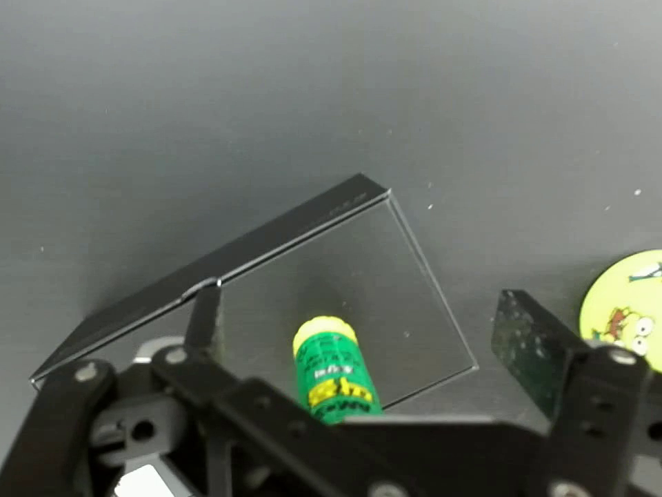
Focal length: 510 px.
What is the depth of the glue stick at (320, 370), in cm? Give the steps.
Physical size ≈ 3.0 cm
Edge pixels: (296, 376), (364, 361)
Apparent size = sqrt((364 - 296)^2 + (376 - 361)^2) = 70 px
Depth = focal length * physical size / apparent size = 510 * 3.0 / 70 = 21.9 cm
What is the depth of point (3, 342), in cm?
33.5
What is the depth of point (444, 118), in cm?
29.3
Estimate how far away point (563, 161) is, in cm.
29.8
